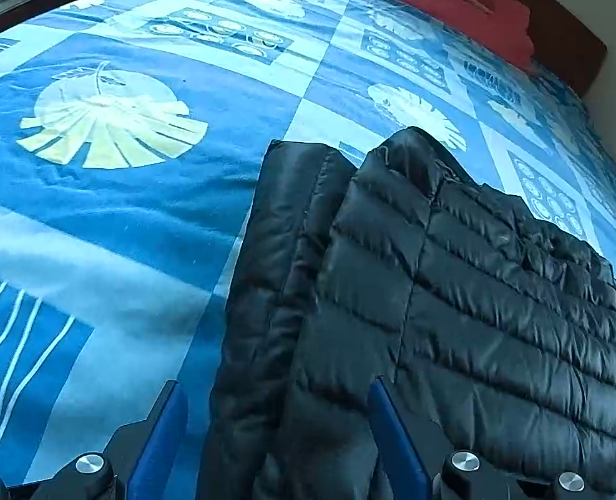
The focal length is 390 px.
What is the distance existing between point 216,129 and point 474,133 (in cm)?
36.6

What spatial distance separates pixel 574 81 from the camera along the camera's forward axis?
1367 mm

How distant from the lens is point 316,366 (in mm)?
129

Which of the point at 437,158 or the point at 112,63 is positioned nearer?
the point at 437,158

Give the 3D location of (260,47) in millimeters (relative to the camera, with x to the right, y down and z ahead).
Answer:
(-48, -230, 386)

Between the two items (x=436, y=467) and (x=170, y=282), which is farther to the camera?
(x=170, y=282)

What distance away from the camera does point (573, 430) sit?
5.67 inches

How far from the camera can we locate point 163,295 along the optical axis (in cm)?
17.4

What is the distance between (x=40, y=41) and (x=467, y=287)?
1.368ft

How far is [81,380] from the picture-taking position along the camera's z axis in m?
0.136

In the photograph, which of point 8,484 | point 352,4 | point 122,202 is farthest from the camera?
point 352,4

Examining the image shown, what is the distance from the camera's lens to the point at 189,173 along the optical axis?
22.5 centimetres

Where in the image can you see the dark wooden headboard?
(568, 37)

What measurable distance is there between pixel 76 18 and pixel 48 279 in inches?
13.81

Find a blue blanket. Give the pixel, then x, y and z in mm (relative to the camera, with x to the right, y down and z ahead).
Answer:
(37, 249), at (-137, -4, 159)

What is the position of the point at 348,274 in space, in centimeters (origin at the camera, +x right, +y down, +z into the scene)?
(1.7, 1.0, 15.7)

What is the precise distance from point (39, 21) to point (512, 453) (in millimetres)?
542

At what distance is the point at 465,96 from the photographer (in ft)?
1.865

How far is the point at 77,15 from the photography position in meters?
0.321

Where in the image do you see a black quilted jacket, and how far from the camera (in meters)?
(462, 324), 0.160 meters
